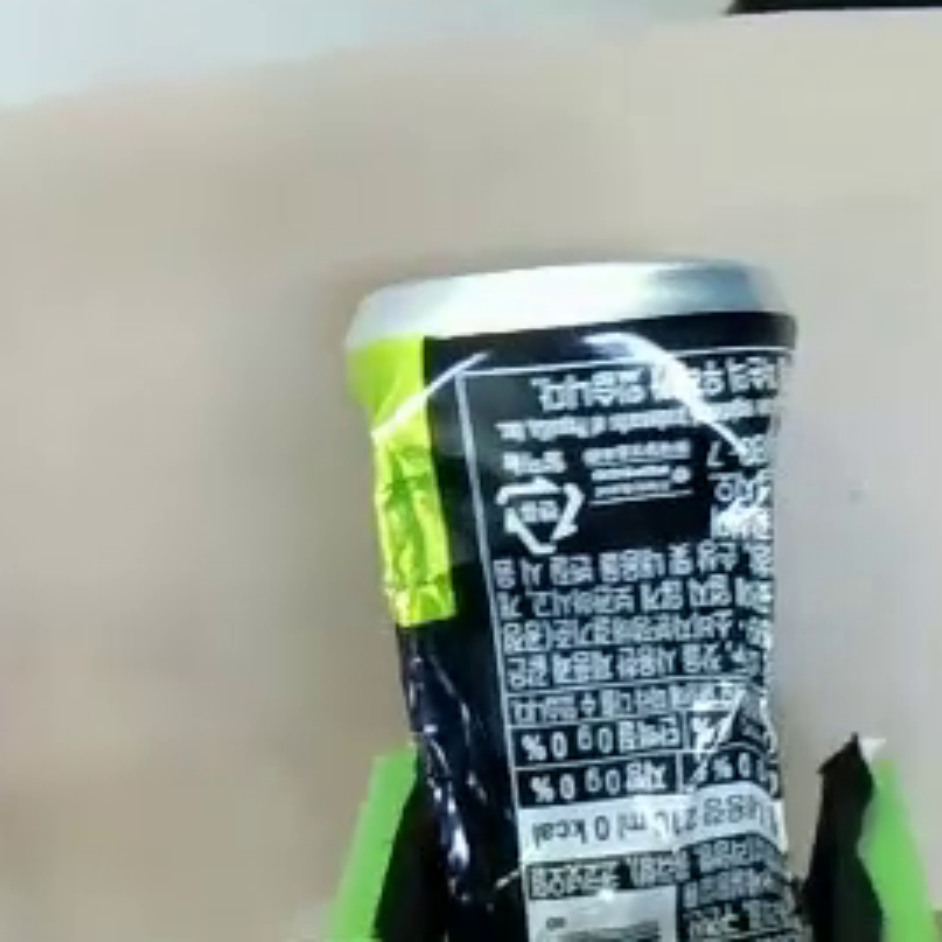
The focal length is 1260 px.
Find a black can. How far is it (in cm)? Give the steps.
Position in the image: (590, 723)
Opposite edges: (420, 775), (777, 749)
Apparent span = √((777 - 420)² + (775 - 749)²) = 358 px
Real span ≈ 3.7 cm
Depth = focal length · real span / apparent span = 1260 · 3.7 / 358 = 13.0 cm
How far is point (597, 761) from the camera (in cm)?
12.7
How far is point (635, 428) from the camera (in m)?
0.122
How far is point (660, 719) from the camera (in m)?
0.127
